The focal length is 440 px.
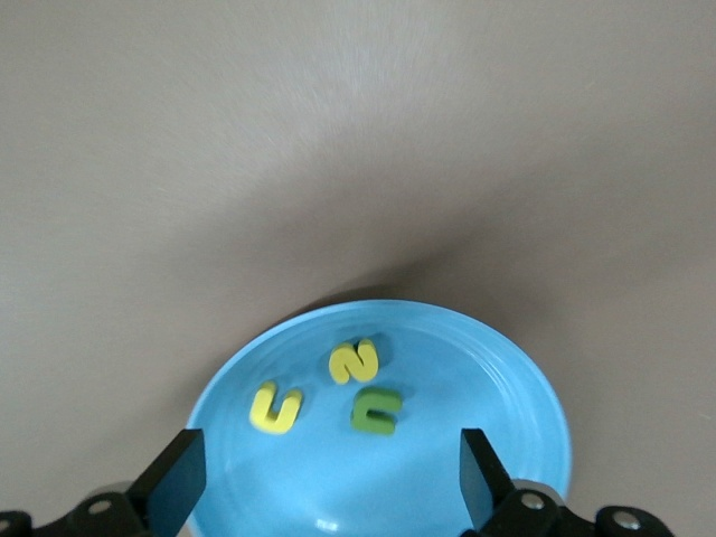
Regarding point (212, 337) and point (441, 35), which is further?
point (212, 337)

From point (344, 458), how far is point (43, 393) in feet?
0.538

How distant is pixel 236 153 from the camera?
0.200 meters

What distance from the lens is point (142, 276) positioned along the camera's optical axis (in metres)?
0.213

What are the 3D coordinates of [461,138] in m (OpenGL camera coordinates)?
(0.047, 0.063, -0.203)

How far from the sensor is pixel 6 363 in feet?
0.729

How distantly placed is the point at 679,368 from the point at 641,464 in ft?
0.211

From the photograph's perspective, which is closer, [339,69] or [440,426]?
[339,69]

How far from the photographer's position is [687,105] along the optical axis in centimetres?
20.3

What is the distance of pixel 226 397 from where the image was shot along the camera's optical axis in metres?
0.217

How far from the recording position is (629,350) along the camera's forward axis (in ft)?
0.775

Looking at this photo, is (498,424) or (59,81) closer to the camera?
(59,81)

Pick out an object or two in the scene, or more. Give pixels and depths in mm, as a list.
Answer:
- blue plate (525,392): 221 mm

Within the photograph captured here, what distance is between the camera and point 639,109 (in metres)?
0.202

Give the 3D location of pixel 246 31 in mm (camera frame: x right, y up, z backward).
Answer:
(-50, 105, -187)

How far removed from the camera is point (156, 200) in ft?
0.669

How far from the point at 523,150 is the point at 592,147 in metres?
0.034

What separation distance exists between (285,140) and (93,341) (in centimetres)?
14.3
